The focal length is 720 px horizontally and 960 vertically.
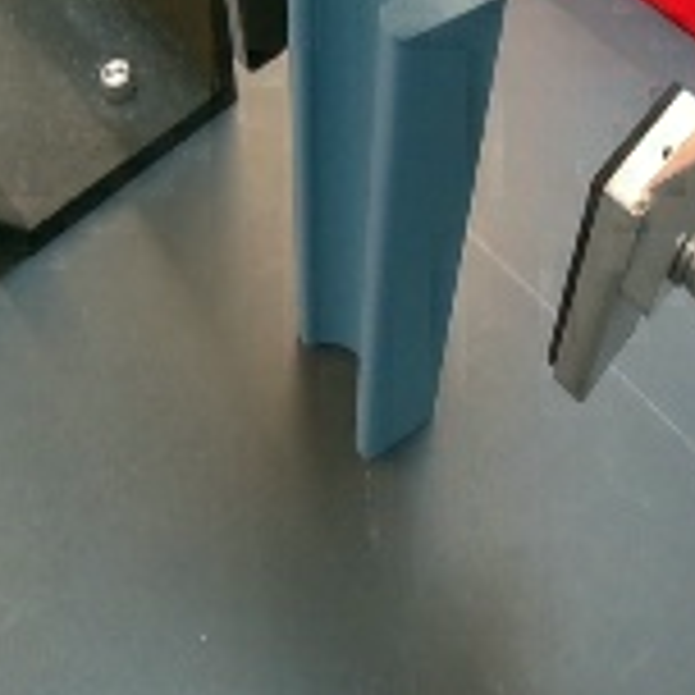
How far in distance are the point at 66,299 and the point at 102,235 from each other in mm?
20

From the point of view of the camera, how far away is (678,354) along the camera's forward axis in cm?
20.4

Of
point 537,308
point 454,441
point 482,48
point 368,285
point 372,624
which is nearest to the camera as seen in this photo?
point 482,48

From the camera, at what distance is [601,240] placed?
4.42 inches

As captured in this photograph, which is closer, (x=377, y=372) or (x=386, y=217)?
(x=386, y=217)

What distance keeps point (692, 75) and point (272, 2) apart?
182mm

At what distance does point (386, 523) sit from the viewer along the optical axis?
0.18m

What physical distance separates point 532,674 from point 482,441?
46 millimetres

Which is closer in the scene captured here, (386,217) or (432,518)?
(386,217)

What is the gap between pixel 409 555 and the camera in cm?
17.6

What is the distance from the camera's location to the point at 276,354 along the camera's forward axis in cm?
20.1

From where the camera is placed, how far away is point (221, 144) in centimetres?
23.7

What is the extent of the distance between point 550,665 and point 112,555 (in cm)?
10.6

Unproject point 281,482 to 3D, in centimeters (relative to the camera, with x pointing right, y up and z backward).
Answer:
(-1.7, -2.6, -18.4)

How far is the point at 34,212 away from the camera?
212mm

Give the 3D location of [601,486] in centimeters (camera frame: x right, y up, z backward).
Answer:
(6.7, -2.7, -18.5)

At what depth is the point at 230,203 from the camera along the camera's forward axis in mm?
225

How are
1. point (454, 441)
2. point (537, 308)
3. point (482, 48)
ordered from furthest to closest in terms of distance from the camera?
point (537, 308)
point (454, 441)
point (482, 48)

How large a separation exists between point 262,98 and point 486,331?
10.2 centimetres

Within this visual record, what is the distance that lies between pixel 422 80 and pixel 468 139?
19 mm

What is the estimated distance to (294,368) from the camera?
0.20 meters

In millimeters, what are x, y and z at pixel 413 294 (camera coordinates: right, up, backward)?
(14, 8, -151)

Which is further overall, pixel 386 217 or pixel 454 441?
pixel 454 441
